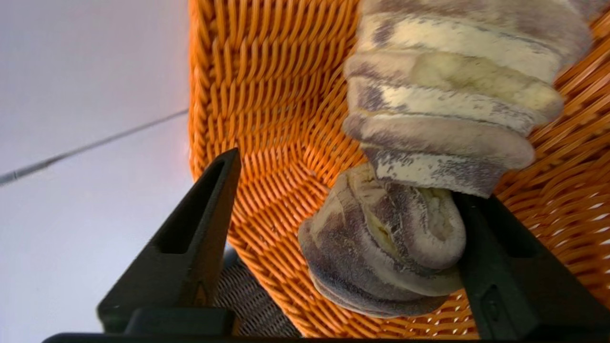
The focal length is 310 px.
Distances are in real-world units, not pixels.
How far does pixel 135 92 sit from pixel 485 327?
6.84 inches

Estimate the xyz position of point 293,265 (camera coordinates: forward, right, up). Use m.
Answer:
(0.226, -0.010, -0.067)

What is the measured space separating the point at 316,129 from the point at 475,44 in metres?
0.16

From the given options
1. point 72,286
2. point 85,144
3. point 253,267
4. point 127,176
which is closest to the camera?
point 85,144

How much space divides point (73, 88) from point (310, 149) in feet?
0.49

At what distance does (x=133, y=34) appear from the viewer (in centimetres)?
13.4

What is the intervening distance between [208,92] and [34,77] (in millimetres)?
70

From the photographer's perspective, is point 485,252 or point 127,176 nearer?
point 485,252

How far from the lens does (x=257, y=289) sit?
441 millimetres

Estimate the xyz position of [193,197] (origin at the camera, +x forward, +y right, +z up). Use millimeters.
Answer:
(92, -34, -7)

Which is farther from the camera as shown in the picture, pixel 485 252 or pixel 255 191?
pixel 255 191

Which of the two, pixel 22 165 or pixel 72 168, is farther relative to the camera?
pixel 72 168

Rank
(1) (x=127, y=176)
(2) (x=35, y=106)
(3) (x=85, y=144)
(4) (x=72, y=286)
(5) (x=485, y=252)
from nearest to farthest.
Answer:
(5) (x=485, y=252) < (2) (x=35, y=106) < (3) (x=85, y=144) < (1) (x=127, y=176) < (4) (x=72, y=286)

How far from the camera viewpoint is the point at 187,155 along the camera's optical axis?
22.3 cm

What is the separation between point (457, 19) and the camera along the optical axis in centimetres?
7.3

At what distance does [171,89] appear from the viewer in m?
0.17

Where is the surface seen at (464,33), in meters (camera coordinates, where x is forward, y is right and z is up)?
(0.073, 0.038, 0.034)

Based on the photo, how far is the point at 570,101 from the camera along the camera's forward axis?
116mm

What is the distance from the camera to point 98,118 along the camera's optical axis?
0.15 m

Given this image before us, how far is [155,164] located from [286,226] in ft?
0.33

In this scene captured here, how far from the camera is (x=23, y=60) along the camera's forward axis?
0.383 feet

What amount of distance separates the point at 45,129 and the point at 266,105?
11.0cm

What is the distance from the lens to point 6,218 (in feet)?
0.55
